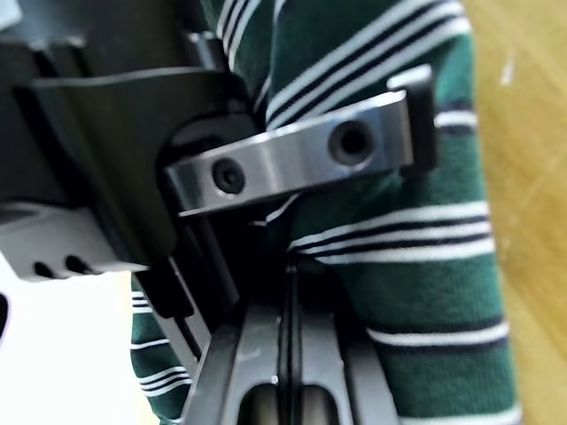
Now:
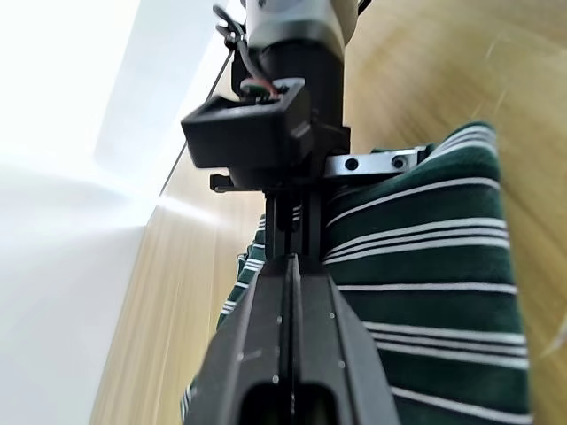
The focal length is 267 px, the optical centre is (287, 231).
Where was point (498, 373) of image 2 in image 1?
moved
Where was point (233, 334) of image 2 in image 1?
on the gripper
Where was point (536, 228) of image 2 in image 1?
moved
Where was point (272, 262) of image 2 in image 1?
on the gripper
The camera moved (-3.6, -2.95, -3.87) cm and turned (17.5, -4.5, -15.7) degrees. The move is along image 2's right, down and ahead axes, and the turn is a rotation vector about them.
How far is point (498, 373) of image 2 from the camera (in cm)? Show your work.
In image 1: it moved, so can't triangulate
Estimated depth: about 8.3 cm
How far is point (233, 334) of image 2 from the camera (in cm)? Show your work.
In image 1: it moves with the camera, so can't triangulate
Estimated depth: about 6.4 cm
